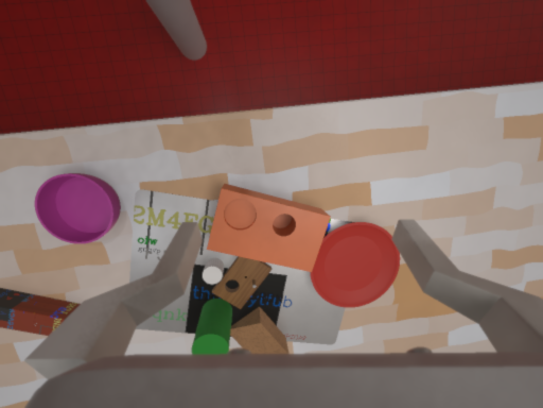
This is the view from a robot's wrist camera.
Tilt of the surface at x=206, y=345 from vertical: 90°
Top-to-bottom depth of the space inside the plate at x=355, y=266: 8 mm
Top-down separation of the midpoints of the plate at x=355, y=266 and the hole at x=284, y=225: 140 mm
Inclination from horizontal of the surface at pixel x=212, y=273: 1°
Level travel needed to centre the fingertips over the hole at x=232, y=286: 170 mm
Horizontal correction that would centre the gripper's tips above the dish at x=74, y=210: 233 mm
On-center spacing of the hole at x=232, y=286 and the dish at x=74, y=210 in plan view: 221 mm
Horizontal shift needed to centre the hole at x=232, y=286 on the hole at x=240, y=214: 119 mm
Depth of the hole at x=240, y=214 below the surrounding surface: 6 mm
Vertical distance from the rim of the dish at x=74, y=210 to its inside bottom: 24 mm
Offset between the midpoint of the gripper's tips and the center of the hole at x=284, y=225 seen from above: 65 mm
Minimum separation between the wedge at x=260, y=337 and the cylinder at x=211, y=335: 12 mm
